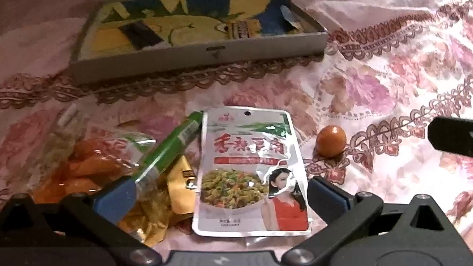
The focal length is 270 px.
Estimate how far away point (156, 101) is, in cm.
31.4
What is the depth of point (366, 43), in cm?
40.8
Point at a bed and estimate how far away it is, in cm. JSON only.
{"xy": [399, 80], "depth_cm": 33.9}
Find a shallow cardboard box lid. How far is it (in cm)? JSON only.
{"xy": [204, 52], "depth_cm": 32.2}
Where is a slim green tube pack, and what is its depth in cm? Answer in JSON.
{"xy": [168, 148], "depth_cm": 23.7}
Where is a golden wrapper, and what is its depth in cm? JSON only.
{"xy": [179, 184], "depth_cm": 22.8}
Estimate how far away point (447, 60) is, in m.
0.353
